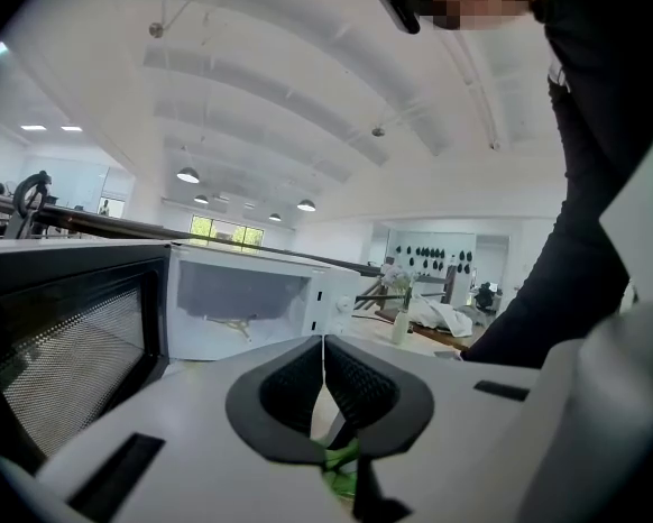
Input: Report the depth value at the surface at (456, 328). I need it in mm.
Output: 790 mm.
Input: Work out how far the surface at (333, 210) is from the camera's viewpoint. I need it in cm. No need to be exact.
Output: 502 cm.
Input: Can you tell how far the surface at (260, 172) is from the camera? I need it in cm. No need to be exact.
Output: 444 cm.
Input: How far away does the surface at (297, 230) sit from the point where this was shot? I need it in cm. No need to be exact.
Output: 613 cm.
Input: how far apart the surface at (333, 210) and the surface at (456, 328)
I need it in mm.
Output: 4679 mm.
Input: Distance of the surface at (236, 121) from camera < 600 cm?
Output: Yep.
